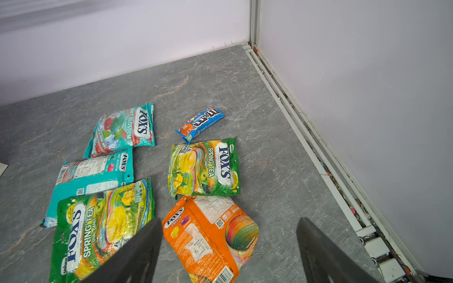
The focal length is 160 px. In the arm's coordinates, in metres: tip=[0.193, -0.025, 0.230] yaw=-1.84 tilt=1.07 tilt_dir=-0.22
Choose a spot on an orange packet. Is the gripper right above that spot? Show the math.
Orange packet: pixel (211, 233)
Where the gripper would land: (238, 242)
Offset right in the picture ~ -0.042 m
Offset up in the picture ~ 0.011 m
Picture right, in the arm's axes = (cos(yaw), sin(yaw)) = (cos(-1.84), sin(-1.84)) = (-0.266, -0.964)
Picture up, in the arm's axes = (-sin(yaw), cos(yaw)) = (0.964, -0.266)
Move = offset right * picture right + offset up * picture up = -0.042 * (-0.266, -0.964) + 0.011 * (0.964, -0.266) = (0.022, 0.038) m
New position = tip + move = (0.193, -0.025) + (0.022, 0.038) = (0.215, 0.013) m
Distance to move = sqrt(0.022**2 + 0.038**2) = 0.044 m
Lined up (within 0.02 m)? 0.044 >= 0.02, so no
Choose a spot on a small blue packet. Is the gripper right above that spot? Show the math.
Small blue packet: pixel (211, 115)
Where the gripper would land: (238, 242)
Offset right in the picture ~ -0.055 m
Offset up in the picture ~ 0.248 m
Picture right, in the arm's axes = (cos(yaw), sin(yaw)) = (cos(-1.84), sin(-1.84)) = (-0.266, -0.964)
Picture up, in the arm's axes = (-sin(yaw), cos(yaw)) = (0.964, -0.266)
Move = offset right * picture right + offset up * picture up = -0.055 * (-0.266, -0.964) + 0.248 * (0.964, -0.266) = (0.254, -0.013) m
New position = tip + move = (0.193, -0.025) + (0.254, -0.013) = (0.447, -0.038) m
Distance to move = sqrt(0.254**2 + (-0.013)**2) = 0.254 m
Lined up (within 0.02 m)? 0.254 >= 0.02, so no
